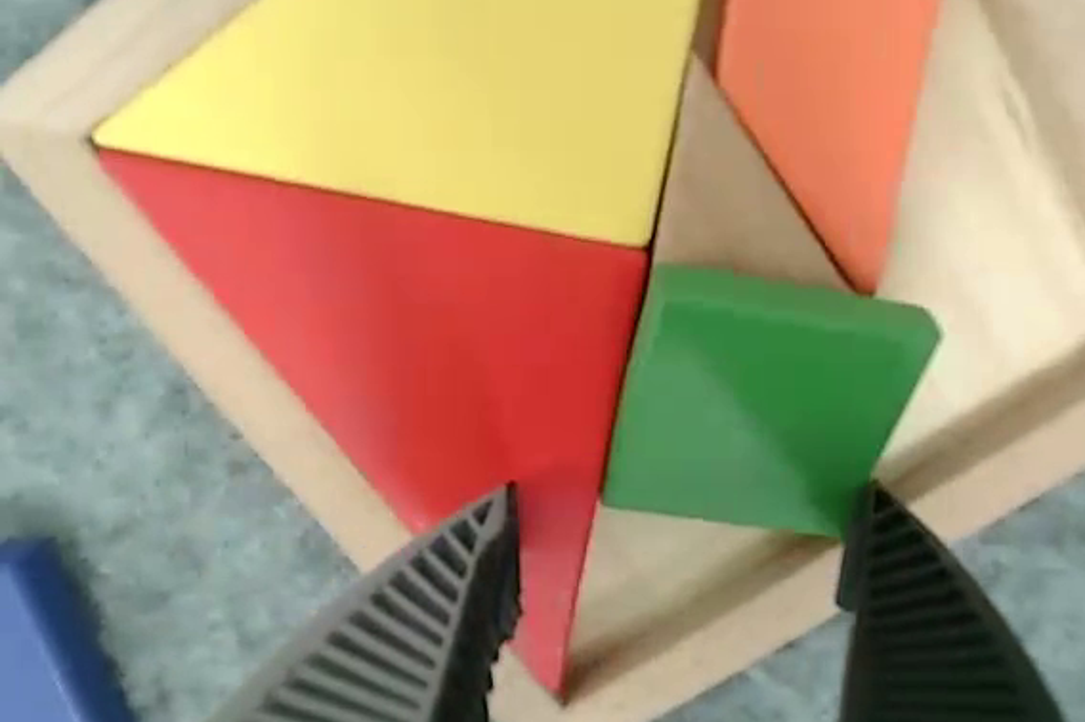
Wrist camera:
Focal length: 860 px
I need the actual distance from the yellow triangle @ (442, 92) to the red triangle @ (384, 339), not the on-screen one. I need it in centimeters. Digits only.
3.2
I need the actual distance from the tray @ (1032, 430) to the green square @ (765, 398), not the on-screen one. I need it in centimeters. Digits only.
4.4
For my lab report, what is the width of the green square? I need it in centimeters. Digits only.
3.6
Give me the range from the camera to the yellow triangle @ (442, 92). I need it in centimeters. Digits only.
10.5
